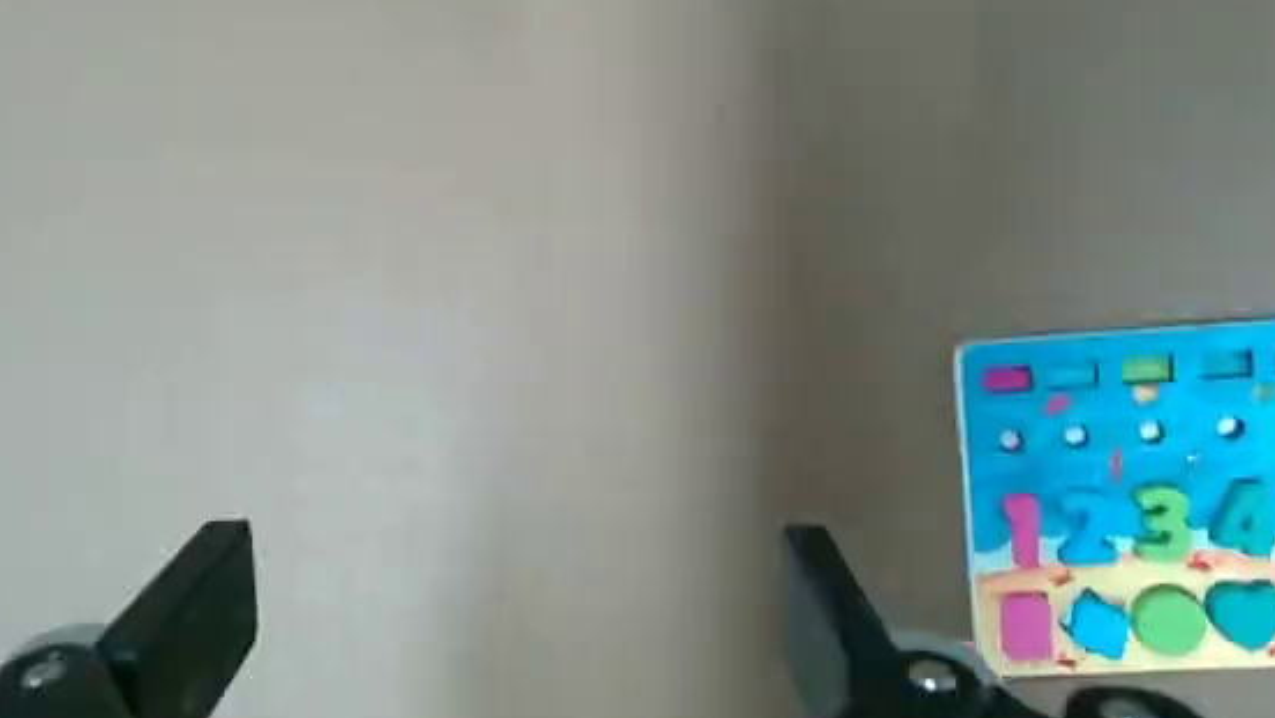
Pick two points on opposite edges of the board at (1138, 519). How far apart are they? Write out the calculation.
Real size ~ 17.8 cm
Opposite edges: (1128, 329), (1147, 671)
Apparent size = sqrt((1147 - 1128)**2 + (671 - 329)**2) = 343 px
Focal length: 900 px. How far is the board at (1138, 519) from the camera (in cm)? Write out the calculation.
Depth = focal length * real size / apparent size = 900 * 17.8 / 343 = 46.7 cm
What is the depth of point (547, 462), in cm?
49.1
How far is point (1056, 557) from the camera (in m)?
0.466
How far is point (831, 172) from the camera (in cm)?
47.5
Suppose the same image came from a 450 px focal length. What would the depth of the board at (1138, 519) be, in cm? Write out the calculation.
Depth = focal length * real size / apparent size = 450 * 17.8 / 343 = 23.4 cm
